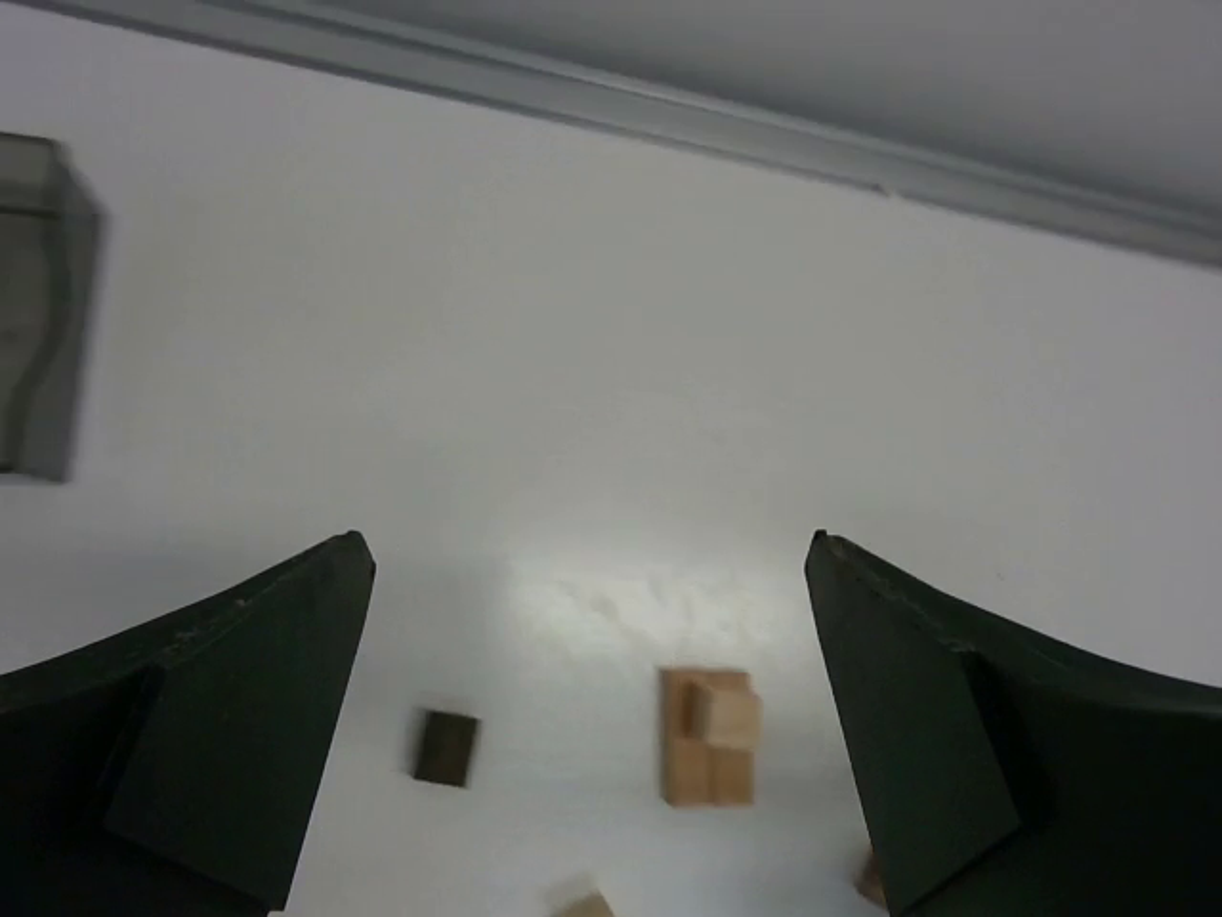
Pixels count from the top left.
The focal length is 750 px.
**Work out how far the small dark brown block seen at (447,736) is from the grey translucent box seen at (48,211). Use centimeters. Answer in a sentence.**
I'd say 34.8 centimeters.

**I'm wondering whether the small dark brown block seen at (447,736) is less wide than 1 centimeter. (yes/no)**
No

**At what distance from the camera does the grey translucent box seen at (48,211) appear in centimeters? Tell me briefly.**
Estimated at 39.2 centimeters.

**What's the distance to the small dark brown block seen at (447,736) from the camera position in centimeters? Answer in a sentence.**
I'd say 39.1 centimeters.

